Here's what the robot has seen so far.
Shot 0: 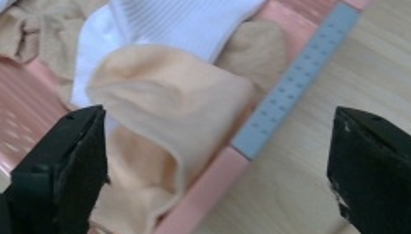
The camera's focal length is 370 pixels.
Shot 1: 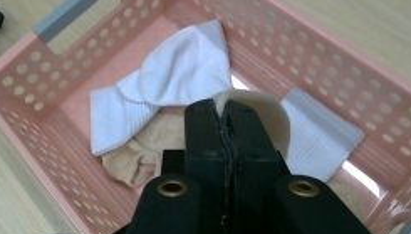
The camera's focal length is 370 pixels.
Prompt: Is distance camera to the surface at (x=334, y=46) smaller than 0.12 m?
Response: no

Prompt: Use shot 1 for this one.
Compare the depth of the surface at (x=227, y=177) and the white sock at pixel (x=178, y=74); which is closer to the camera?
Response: the surface at (x=227, y=177)

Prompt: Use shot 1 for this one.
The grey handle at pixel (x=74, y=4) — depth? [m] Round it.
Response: 0.29 m

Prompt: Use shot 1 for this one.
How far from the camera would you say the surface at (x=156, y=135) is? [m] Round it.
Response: 0.32 m

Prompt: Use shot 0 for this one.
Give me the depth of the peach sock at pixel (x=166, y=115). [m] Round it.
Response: 0.18 m

